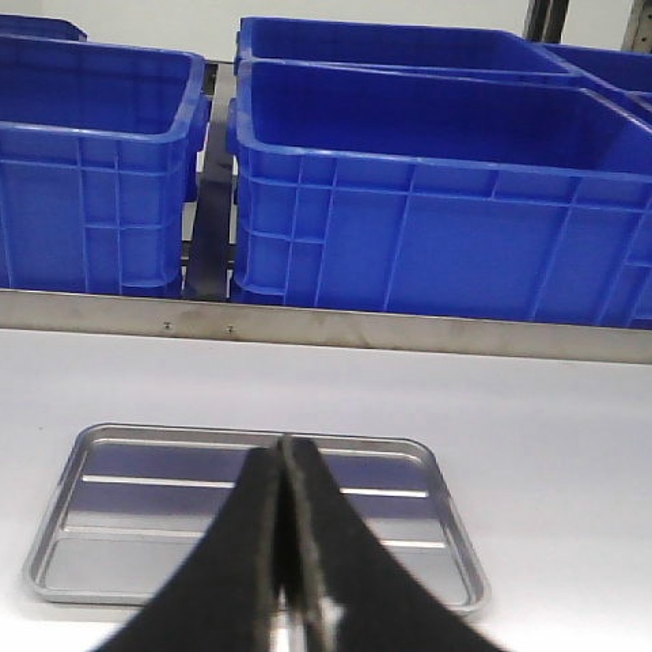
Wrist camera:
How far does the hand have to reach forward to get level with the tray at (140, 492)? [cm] 24.3
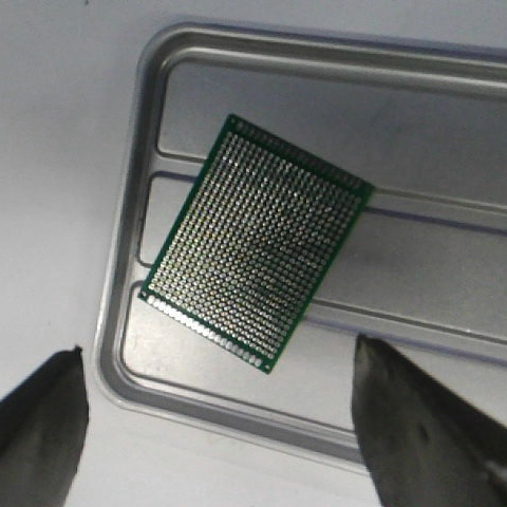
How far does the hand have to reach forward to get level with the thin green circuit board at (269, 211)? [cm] 9.0
